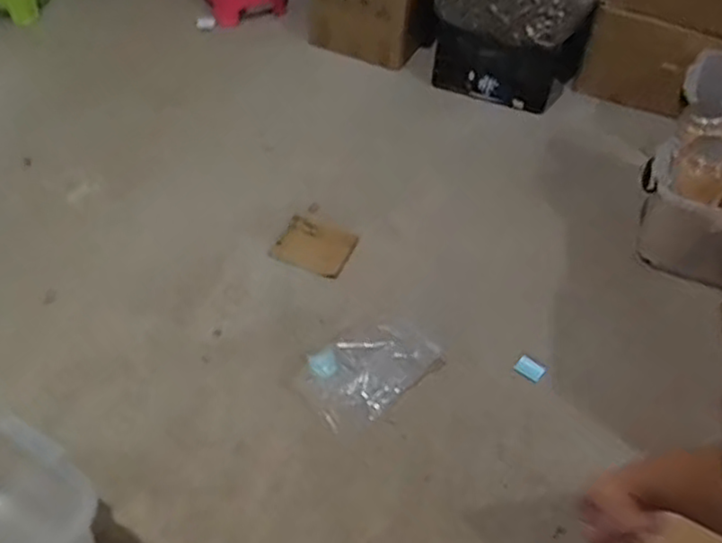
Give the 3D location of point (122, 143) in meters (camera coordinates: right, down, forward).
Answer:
(-0.693, -0.372, 2.055)

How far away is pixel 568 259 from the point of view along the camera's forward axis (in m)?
1.851

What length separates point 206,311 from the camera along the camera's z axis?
163.0 cm

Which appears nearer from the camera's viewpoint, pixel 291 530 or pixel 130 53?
pixel 291 530

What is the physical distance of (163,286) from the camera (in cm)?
172.2

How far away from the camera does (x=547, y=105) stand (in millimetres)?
2138

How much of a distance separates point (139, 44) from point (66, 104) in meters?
0.342

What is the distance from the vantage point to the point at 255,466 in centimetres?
142.0

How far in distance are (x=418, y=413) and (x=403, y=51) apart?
1.189 m

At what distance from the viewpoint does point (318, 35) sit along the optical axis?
7.431 feet

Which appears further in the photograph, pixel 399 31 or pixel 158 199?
pixel 399 31

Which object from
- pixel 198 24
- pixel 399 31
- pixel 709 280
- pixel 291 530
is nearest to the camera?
pixel 291 530

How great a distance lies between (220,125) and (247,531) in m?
1.178

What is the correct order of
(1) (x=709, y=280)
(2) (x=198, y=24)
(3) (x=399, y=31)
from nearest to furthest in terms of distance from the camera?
(1) (x=709, y=280)
(3) (x=399, y=31)
(2) (x=198, y=24)

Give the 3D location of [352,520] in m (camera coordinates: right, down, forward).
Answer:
(-0.017, 0.485, 1.382)

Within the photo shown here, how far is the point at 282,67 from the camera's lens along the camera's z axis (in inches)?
92.70

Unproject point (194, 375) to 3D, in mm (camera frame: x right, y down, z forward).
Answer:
(-360, 224, 1530)

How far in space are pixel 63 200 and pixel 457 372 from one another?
3.814 ft

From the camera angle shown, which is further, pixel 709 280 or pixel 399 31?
pixel 399 31

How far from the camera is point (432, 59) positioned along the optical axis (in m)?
2.177

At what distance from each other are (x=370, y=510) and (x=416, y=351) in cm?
34.5

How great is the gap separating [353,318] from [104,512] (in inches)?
26.00

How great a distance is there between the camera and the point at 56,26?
2380 mm
